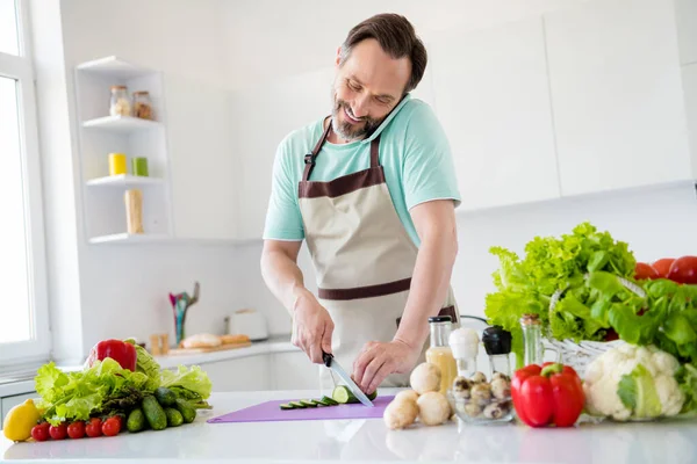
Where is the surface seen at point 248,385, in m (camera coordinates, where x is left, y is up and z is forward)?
(0.50, -0.76, 3.99)

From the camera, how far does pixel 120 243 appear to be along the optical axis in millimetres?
4004

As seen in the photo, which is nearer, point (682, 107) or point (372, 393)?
point (372, 393)

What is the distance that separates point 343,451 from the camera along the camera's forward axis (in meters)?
1.27

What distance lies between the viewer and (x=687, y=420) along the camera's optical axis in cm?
130

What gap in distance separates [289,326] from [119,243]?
1185 millimetres

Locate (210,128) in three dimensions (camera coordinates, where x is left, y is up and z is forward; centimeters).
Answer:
(75, 57, 440)

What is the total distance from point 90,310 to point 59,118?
3.04 ft

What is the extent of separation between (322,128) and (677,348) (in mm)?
1291

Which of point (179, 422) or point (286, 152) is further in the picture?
point (286, 152)

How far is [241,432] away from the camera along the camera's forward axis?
1.55 metres

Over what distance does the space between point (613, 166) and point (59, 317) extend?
266 cm

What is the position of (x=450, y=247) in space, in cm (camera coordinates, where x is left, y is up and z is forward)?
(-25, -4, 202)

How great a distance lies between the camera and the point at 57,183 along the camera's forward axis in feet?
12.6

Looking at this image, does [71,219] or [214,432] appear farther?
[71,219]

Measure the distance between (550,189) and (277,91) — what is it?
162 cm

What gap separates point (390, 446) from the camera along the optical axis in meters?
1.28

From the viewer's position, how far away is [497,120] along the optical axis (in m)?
3.79

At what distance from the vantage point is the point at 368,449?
4.16 feet

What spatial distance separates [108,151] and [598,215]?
8.03ft

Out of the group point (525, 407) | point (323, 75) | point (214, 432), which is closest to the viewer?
point (525, 407)

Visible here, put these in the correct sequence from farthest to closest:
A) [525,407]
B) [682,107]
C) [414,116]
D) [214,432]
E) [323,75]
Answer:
[323,75] → [682,107] → [414,116] → [214,432] → [525,407]

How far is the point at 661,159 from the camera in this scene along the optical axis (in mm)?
3475
